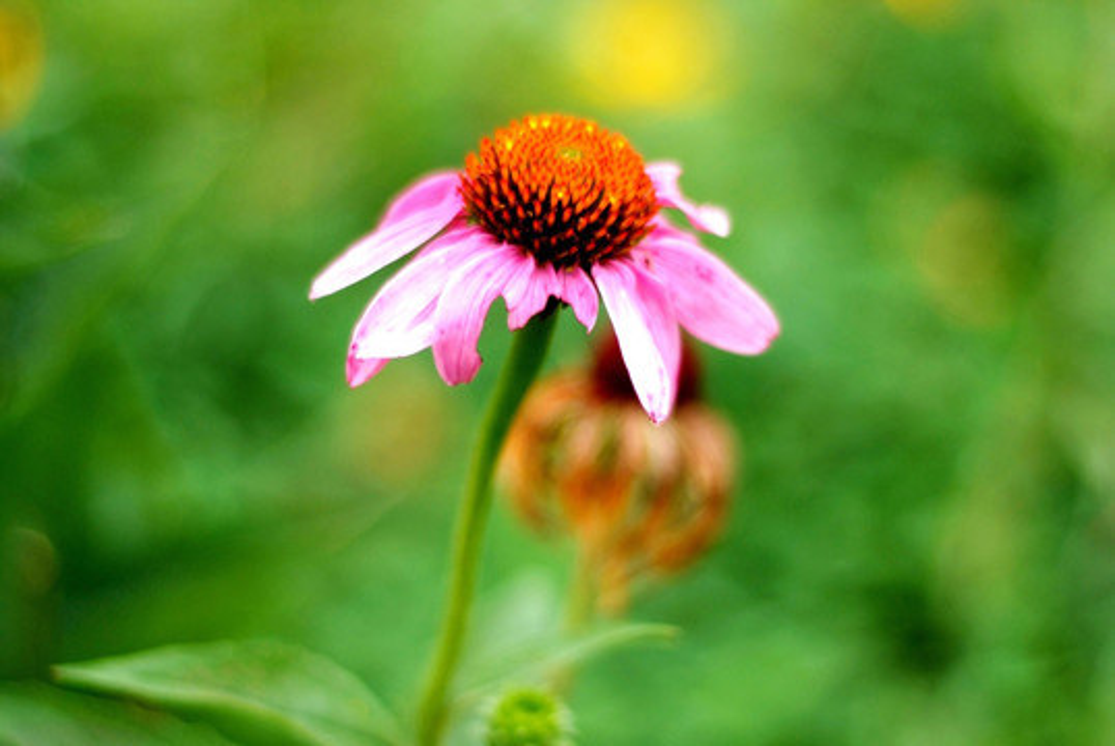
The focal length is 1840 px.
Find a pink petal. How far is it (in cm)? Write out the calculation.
Position in the image: (643, 332)
Edges: (620, 260), (668, 415)
Span in the image = √((668 − 620)² + (415 − 260)²) = 162 px
Actual span ≈ 2.6 cm
Distance = focal length × actual span / span in the image = 1840 × 2.6 / 162 = 29.5 cm
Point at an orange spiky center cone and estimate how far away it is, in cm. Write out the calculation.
Position in the image: (560, 189)
Edges: (465, 168), (655, 212)
Span in the image = √((655 − 465)² + (212 − 168)²) = 195 px
Actual span ≈ 3.2 cm
Distance = focal length × actual span / span in the image = 1840 × 3.2 / 195 = 30.2 cm
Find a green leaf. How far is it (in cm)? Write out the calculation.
Position in the image: (560, 653)
Edges: (465, 680), (674, 626)
Span in the image = √((674 − 465)² + (680 − 626)²) = 216 px
Actual span ≈ 3.8 cm
Distance = focal length × actual span / span in the image = 1840 × 3.8 / 216 = 32.4 cm
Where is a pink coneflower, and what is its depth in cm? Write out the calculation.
Position in the image: (544, 255)
Edges: (340, 255), (763, 301)
Span in the image = √((763 − 340)² + (301 − 255)²) = 425 px
Actual span ≈ 7.0 cm
Distance = focal length × actual span / span in the image = 1840 × 7.0 / 425 = 30.3 cm
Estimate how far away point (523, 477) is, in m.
0.42
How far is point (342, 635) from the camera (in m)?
0.48
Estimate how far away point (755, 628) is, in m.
0.51
